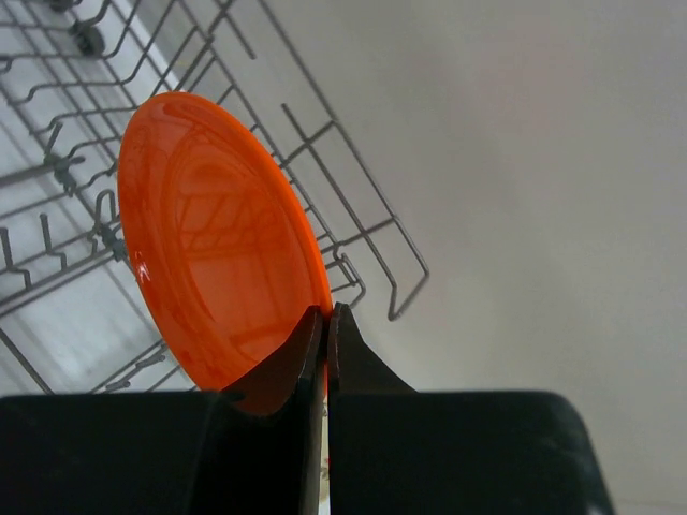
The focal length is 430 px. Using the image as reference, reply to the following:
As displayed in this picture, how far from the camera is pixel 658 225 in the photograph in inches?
13.79

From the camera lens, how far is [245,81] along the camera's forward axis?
50.3cm

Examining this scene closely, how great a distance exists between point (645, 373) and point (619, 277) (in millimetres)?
108

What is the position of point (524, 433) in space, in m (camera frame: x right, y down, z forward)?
(0.013, 0.013, 0.031)

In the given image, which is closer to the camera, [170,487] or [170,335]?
[170,487]

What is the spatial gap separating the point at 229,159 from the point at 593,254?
1.165 feet

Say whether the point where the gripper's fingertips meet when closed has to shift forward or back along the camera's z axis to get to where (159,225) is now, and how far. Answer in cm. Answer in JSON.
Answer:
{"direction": "forward", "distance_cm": 5.3}

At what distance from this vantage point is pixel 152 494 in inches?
1.14

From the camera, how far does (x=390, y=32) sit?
39.5 centimetres

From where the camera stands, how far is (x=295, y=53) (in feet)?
1.487

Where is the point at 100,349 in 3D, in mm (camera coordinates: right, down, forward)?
(-223, 81, 383)

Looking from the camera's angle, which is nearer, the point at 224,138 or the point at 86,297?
the point at 224,138

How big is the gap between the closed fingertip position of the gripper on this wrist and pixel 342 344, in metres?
0.047

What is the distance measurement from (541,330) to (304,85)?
370 mm

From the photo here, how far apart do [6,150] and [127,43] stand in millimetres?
178

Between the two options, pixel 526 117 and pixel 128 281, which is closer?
pixel 526 117

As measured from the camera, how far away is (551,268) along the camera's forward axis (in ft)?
1.361

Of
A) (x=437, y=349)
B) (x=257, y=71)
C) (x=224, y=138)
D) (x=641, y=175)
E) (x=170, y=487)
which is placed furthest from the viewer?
(x=437, y=349)

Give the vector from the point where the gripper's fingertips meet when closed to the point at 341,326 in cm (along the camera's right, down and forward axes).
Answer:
(0.4, -0.1, -3.1)

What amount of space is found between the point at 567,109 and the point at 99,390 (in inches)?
18.47

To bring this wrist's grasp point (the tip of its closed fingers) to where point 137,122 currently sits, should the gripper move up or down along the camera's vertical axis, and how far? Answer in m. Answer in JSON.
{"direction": "up", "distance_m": 0.077}

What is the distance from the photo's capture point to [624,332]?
0.404 meters

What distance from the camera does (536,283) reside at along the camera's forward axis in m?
0.429

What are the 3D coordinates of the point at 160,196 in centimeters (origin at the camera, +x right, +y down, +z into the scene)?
(-8.5, -2.9, 19.4)

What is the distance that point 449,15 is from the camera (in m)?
0.363

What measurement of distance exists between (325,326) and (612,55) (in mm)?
333

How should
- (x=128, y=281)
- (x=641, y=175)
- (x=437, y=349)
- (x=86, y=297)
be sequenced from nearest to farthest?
1. (x=641, y=175)
2. (x=86, y=297)
3. (x=128, y=281)
4. (x=437, y=349)
